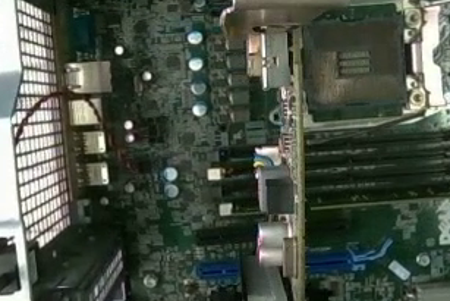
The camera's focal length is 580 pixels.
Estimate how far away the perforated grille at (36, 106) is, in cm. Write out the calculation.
Real size ~ 10.9 cm
Opposite edges: (28, 4), (48, 239)
Size in pixels = sqrt((48 - 28)**2 + (239 - 4)**2) = 236 px
Depth = focal length * real size / size in pixels = 580 * 10.9 / 236 = 26.8 cm
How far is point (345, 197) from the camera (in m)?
0.342
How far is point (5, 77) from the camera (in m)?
0.202
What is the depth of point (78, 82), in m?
0.308
